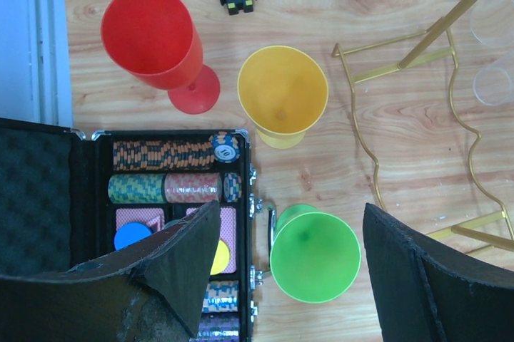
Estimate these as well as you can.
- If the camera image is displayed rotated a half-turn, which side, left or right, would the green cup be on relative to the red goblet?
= left
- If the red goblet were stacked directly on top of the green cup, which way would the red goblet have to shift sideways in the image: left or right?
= right
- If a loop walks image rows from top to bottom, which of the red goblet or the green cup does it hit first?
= the red goblet
